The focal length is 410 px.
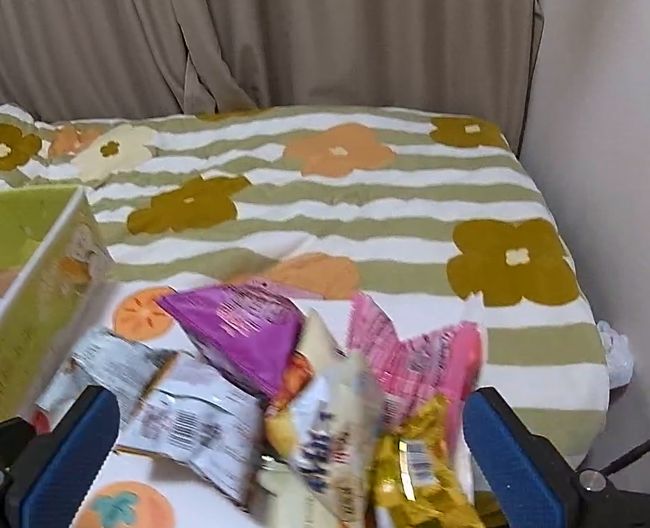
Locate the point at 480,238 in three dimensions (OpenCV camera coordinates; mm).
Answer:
(304, -51, 764)

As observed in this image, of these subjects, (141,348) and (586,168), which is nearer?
(141,348)

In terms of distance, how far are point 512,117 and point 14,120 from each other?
1.753 m

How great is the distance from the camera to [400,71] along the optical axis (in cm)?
127.0

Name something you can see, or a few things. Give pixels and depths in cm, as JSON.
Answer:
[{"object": "striped flower blanket", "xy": [320, 193], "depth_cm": 91.4}, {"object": "white barcode packet", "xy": [200, 427], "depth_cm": 26.5}, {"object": "yellow packet", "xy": [421, 494], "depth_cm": 22.1}, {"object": "purple bag", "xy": [246, 327], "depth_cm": 31.4}, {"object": "green box", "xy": [19, 354], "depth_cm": 29.4}]

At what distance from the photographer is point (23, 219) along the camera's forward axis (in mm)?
435

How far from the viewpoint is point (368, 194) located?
901mm

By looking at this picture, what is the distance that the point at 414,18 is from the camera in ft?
3.669

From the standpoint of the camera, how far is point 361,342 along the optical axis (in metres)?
0.321

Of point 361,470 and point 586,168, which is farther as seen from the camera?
point 586,168

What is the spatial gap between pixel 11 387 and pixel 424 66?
1387 mm

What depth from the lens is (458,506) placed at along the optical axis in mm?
214

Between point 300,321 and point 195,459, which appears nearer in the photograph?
point 195,459

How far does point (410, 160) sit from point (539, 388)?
2.152ft

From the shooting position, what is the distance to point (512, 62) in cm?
110.3

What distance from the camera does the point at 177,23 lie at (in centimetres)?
112.7

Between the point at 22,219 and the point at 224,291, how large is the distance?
0.342 m

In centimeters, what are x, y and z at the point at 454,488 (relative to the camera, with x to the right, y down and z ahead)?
(8.8, 14.4, 23.0)
